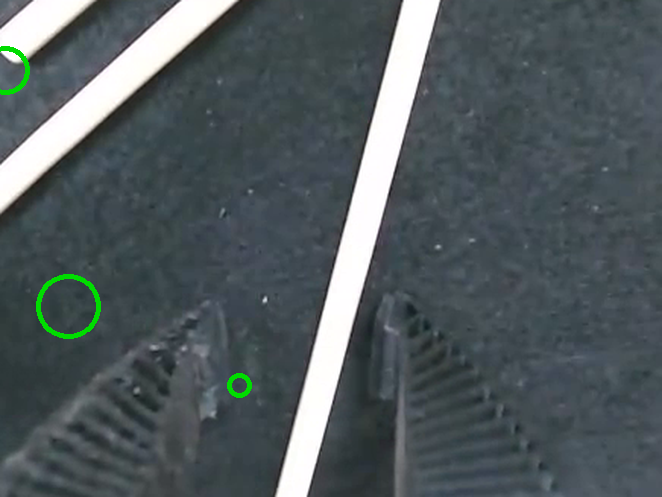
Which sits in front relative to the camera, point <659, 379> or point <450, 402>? point <450, 402>
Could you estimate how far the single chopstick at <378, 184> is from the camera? around 12.1cm
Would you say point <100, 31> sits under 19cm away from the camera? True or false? true
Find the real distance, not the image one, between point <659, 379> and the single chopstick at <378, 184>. around 6.4cm
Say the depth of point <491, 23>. around 11.8cm
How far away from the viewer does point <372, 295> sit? around 12.5cm
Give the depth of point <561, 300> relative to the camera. around 12.9cm
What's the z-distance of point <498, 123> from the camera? around 12.1cm
